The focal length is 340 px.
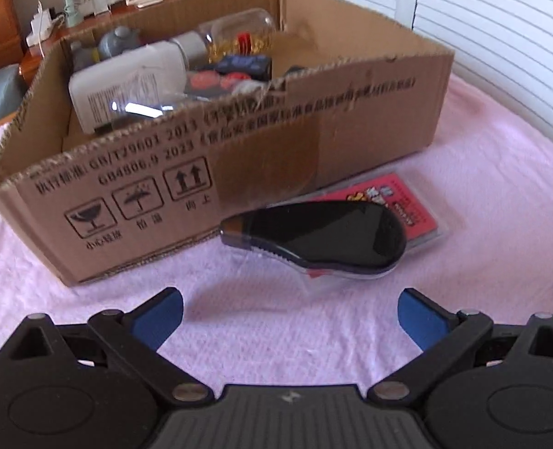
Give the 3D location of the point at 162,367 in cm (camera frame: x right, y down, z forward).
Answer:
(-2.6, 3.3, 7.0)

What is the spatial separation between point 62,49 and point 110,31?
0.052 meters

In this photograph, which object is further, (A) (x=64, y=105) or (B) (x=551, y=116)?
(B) (x=551, y=116)

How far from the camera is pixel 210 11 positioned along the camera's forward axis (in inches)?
11.98

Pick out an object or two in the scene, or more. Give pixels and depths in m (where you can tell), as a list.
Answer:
- black teardrop-shaped correction tape (322, 235): 0.153 m
- cardboard box (248, 159): 0.156 m
- white bottle (124, 90): 0.202 m
- red card pack (390, 200)

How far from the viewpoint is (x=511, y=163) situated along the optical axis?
21.6 cm

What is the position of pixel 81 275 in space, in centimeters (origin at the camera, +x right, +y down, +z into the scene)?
(-10.2, 2.8, 15.7)

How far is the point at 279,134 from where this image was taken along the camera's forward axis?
0.500 feet

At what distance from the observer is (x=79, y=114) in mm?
196

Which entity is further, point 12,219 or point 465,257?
point 465,257

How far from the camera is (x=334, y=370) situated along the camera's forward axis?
0.136 metres

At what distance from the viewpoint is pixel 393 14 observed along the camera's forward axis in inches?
23.51

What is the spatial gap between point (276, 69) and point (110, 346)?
264mm

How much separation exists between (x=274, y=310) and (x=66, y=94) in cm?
26.7

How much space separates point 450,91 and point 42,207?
331 millimetres

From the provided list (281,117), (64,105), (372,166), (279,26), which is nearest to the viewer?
(281,117)

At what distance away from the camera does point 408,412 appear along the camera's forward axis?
0.053 m

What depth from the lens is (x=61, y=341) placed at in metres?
0.073
